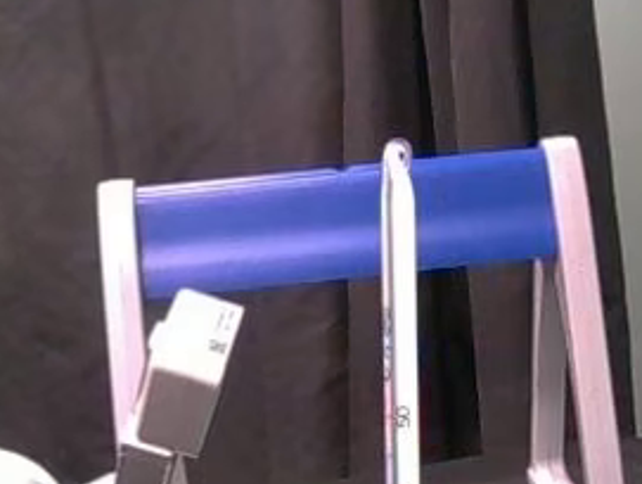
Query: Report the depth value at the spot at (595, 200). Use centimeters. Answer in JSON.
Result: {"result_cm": 92.5}
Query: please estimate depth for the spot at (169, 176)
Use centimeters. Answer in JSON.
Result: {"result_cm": 127.2}
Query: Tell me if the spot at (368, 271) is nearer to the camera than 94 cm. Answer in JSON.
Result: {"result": true}
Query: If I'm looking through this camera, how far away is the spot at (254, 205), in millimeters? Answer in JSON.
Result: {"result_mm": 574}
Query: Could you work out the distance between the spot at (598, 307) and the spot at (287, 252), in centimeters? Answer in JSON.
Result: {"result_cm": 19.3}
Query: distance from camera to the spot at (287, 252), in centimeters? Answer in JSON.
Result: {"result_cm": 57.0}
